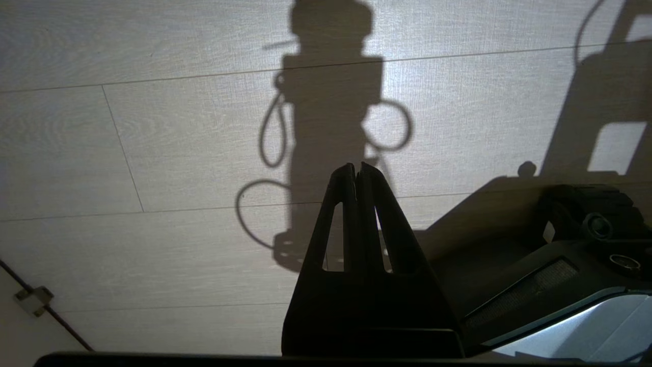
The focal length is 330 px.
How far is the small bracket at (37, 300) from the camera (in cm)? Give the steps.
True size ≈ 4.6 cm
Opposite edges: (26, 289), (45, 308)
Apparent size = √((45 - 26)² + (308 - 289)²) = 27 px
Distance from the camera = focal length · true size / apparent size = 330 · 4.6 / 27 = 56.2 cm
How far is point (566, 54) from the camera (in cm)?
41.5
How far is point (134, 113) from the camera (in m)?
0.462
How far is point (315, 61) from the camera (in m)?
0.428
